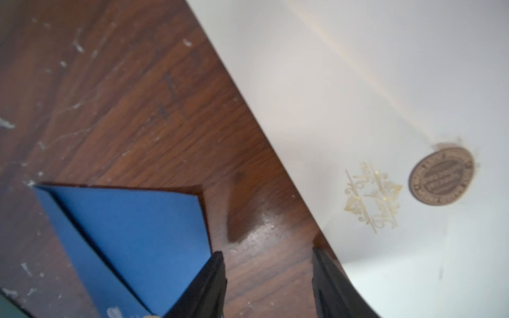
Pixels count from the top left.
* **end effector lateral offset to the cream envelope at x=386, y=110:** 5.3 centimeters to the right
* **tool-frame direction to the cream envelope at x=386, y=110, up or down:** up
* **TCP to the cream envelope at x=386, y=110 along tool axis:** 1.3 centimeters
